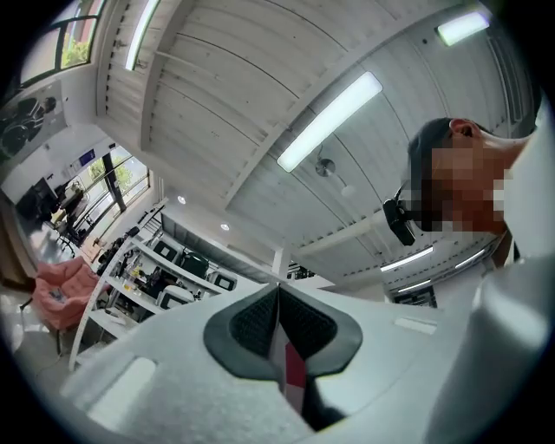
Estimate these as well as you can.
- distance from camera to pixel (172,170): 1.89 m.
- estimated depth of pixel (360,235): 2.35 m.
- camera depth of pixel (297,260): 3.03 m.
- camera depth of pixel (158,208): 1.11 m.
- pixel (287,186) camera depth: 1.95 m.
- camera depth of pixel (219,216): 2.36 m.
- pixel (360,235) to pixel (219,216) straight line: 2.77 m.
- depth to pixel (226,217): 2.35 m.
